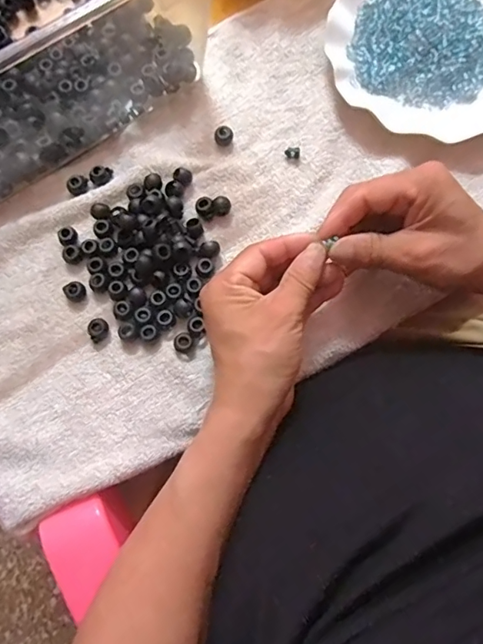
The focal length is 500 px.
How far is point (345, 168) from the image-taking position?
1.389 ft

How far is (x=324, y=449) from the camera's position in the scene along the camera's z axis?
1.196 ft

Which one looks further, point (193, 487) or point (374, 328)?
point (374, 328)

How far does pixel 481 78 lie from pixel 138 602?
18.73 inches

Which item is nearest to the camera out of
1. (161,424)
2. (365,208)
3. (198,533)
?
(198,533)

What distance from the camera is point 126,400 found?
372 millimetres

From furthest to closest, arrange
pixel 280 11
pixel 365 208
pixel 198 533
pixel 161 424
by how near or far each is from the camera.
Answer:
pixel 280 11 → pixel 161 424 → pixel 365 208 → pixel 198 533

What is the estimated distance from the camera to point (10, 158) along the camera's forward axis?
14.86 inches

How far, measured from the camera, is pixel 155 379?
37.5 centimetres

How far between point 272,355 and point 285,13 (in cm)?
33.6

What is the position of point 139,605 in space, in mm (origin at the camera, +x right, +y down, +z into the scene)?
(-59, 163, 284)

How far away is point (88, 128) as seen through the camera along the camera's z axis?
0.399 meters

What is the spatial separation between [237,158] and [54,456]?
27.9 cm

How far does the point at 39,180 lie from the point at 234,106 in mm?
177

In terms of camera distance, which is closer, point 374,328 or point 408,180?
point 408,180

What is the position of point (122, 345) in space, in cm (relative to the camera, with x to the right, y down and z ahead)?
(-9.1, 1.8, 38.0)

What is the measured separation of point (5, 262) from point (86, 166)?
0.103m

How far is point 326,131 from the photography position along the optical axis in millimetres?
427

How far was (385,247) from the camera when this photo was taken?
13.12 inches

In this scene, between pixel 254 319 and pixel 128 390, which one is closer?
pixel 254 319

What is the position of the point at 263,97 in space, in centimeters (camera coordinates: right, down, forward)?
(1.9, -19.6, 43.9)

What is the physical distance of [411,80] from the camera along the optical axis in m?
0.430

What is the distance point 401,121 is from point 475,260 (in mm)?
182
